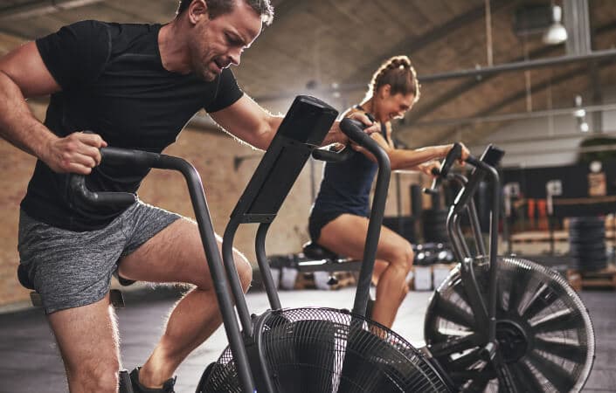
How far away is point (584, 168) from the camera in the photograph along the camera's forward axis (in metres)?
17.6

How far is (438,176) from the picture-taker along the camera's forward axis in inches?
102

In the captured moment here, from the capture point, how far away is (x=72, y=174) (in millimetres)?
1181

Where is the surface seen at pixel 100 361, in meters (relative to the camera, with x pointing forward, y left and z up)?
(1.49, 0.52, -0.41)

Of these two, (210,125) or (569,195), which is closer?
(210,125)

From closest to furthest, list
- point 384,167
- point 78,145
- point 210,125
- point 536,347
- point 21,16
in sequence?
1. point 78,145
2. point 384,167
3. point 536,347
4. point 21,16
5. point 210,125

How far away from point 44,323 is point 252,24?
17.5 feet

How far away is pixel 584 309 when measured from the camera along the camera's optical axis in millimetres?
2393

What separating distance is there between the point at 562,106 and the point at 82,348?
747 inches

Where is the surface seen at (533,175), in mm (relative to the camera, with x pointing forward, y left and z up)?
(18828, -7086, 673)

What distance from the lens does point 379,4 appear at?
895 cm

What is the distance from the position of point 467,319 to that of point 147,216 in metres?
1.48

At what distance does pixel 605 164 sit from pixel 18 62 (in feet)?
59.3

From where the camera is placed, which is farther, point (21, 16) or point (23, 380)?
point (21, 16)

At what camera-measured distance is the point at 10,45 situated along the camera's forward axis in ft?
22.7

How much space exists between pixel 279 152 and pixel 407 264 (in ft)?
4.98

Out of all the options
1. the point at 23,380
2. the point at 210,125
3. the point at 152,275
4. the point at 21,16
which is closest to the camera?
the point at 152,275

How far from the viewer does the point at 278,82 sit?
10.1 metres

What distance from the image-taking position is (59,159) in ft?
3.90

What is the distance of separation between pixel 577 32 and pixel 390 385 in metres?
6.73

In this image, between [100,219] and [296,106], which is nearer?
[296,106]

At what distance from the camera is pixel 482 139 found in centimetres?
1952

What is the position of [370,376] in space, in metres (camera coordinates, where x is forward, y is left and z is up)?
(1.31, -0.14, -0.39)
